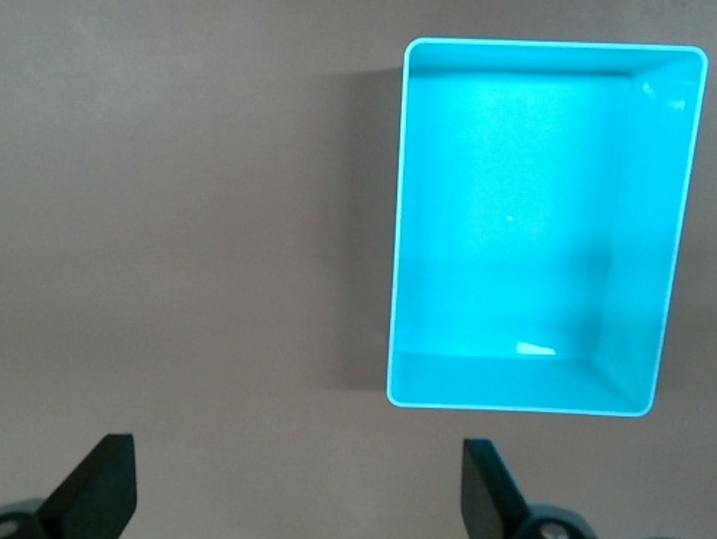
- How far does the camera sit from the point at column 589, row 252? Report lengths in m.
- 0.582 m
- Say the depth of the point at column 28, row 2. Report lengths in m.
- 0.522 m
- ok so the point at column 603, row 532 and the point at column 637, row 221, which one is further away from the camera in this shot
- The point at column 603, row 532
- which one closer to camera, the point at column 364, row 72 or the point at column 323, row 495?
- The point at column 364, row 72
- distance from camera to the point at column 366, row 350? Report lengths in m.
- 0.611 m
